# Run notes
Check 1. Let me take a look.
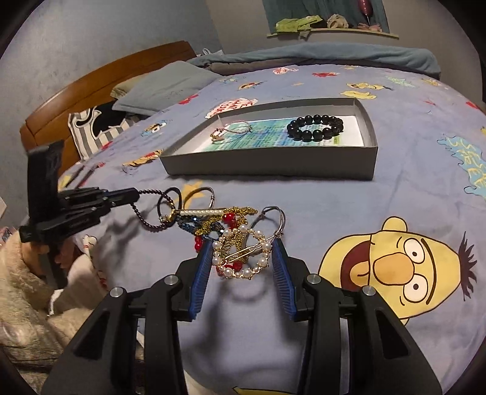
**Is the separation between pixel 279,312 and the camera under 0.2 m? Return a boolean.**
True

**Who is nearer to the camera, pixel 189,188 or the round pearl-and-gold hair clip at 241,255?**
round pearl-and-gold hair clip at 241,255

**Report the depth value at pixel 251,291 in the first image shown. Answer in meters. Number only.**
0.134

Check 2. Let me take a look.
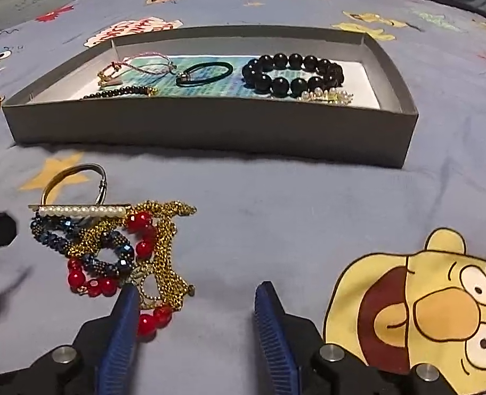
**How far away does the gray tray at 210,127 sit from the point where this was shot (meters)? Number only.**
0.184

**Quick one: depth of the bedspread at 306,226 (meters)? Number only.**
0.151

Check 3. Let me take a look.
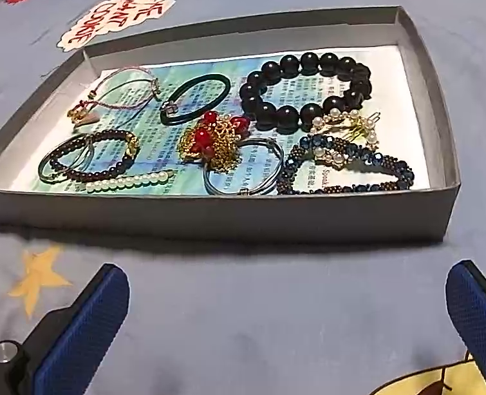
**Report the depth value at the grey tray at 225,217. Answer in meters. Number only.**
0.173

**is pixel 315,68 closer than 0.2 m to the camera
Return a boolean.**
False

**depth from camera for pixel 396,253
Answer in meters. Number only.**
0.161

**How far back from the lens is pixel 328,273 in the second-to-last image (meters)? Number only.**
0.135

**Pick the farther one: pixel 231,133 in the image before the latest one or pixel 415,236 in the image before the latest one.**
pixel 231,133 in the image before the latest one

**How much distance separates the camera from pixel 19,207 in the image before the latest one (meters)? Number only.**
0.179

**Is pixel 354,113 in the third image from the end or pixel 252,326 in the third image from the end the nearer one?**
pixel 252,326 in the third image from the end

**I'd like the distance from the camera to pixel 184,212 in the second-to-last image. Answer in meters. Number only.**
0.163

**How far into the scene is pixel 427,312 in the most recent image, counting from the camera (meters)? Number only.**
0.142

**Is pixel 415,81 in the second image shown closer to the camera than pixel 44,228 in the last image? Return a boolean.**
False

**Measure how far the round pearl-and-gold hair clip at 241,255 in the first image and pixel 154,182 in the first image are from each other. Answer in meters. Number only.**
0.230

